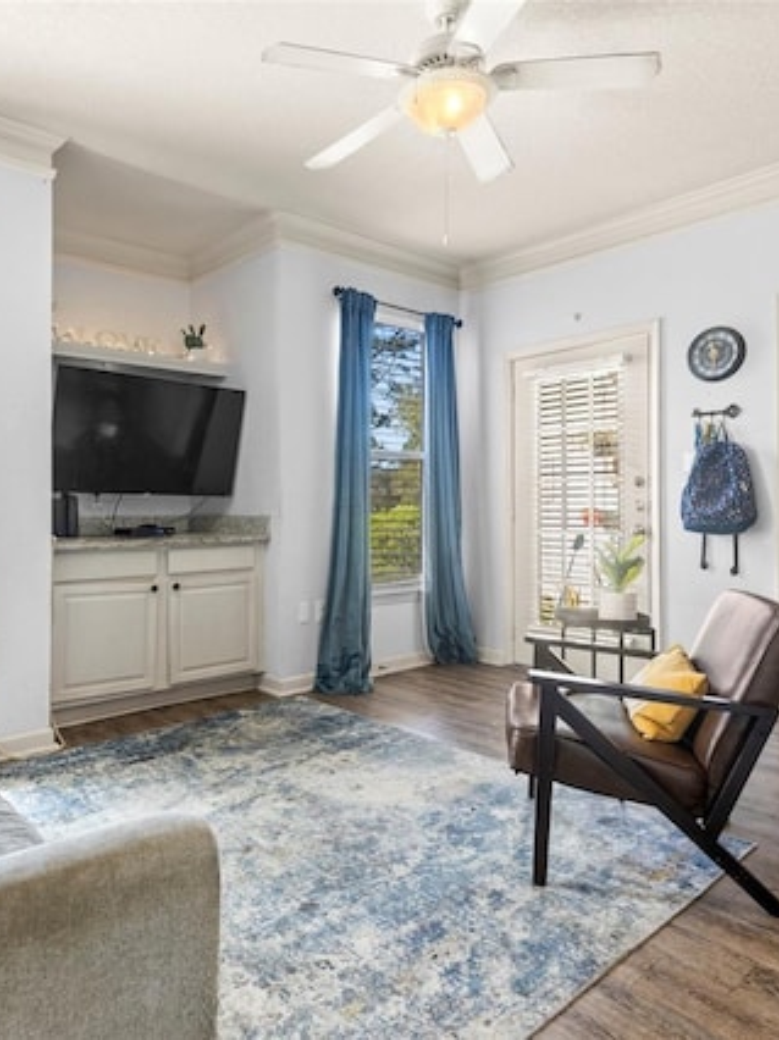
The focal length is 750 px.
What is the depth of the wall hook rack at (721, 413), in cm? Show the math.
Edges: (692, 411), (741, 411)
Actual size: about 26.4 cm
Size in the image = 741 - 692 = 49 px
Distance from the camera = focal length * actual size / size in the image = 750 * 26.4 / 49 = 404.1 cm
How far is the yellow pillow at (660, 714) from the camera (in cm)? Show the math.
Edges: (697, 667), (635, 730)
Actual size: about 26.5 cm
Size in the image = sqrt((697 - 635)^2 + (730 - 667)^2) = 88 px
Distance from the camera = focal length * actual size / size in the image = 750 * 26.5 / 88 = 225.9 cm
